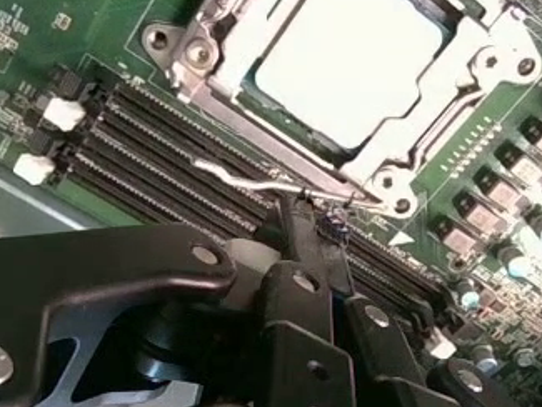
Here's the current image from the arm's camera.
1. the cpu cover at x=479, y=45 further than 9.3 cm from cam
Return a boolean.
true
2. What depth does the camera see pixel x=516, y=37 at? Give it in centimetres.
19.8 cm
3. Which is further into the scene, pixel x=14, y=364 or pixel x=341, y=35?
pixel x=341, y=35
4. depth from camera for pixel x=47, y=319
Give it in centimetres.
8.1 cm
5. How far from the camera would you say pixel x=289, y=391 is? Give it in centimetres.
8.4 cm
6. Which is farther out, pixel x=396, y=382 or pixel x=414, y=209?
pixel x=414, y=209
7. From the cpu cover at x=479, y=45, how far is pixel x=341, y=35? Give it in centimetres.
4.0 cm
